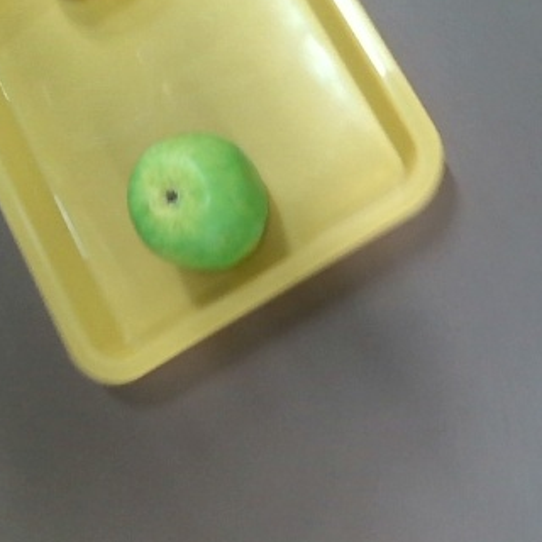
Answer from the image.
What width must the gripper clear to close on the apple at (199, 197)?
A gripper closing on the apple at (199, 197) needs an opening of about 7.6 centimeters.
